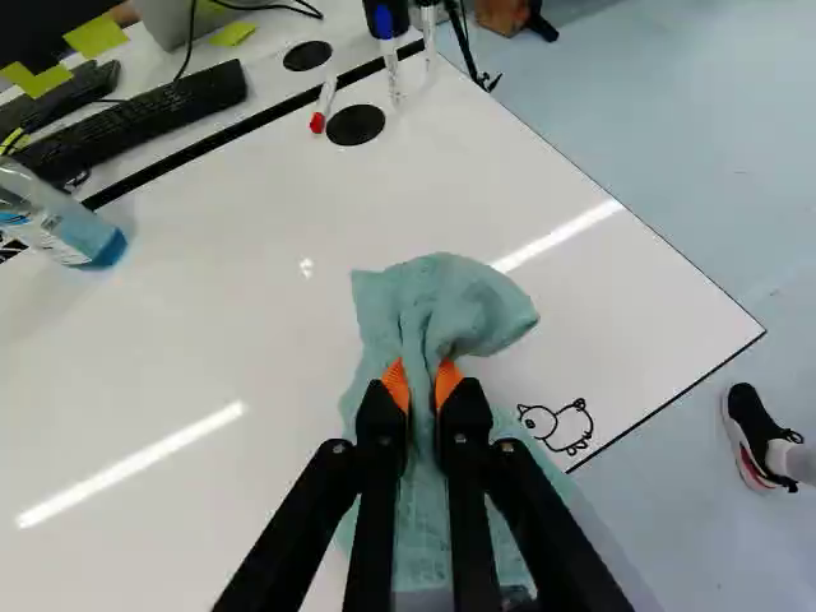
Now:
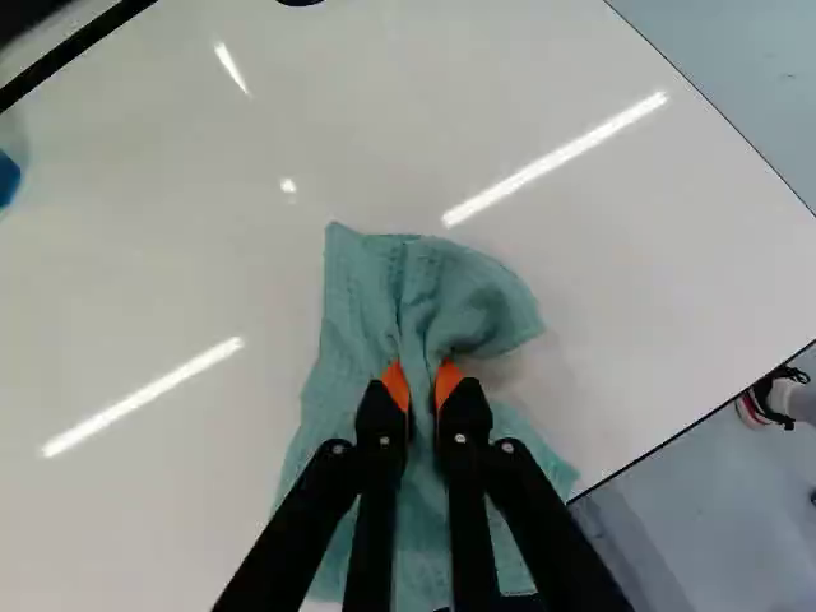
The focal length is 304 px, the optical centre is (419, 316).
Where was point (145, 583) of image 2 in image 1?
[191, 573]
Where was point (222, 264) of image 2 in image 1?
[281, 315]
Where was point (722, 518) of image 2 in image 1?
[743, 593]
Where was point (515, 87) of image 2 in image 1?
[489, 201]
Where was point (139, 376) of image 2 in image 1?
[208, 398]
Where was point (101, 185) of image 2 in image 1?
[193, 259]
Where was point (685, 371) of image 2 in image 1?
[619, 390]
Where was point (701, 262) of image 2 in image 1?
[624, 312]
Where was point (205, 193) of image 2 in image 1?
[272, 266]
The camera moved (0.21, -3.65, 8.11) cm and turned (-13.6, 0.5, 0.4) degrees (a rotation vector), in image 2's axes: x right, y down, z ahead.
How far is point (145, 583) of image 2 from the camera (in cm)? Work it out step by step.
Match in image 1: (191, 573)
Lens distortion: too large to triangulate
Depth by eye ≈ 20.2 cm
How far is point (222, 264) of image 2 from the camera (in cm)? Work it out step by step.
Match in image 1: (281, 315)
Lens distortion: small
Without the rotation = (281, 315) rotated by (13.6, -0.5, -0.4) degrees = (273, 242)
Disparity in x = 273 - 222 = 51 px
Pixels from centre = 273 - 419 = -146 px
Depth = (focal length * move right - pixels from centre * move ahead) / disparity = (304 * 0.21 - (-146) * 8.11) / 51 = (63.84 - (-1184.06)) / 51 = 1247.9 / 51 = 24.5 cm
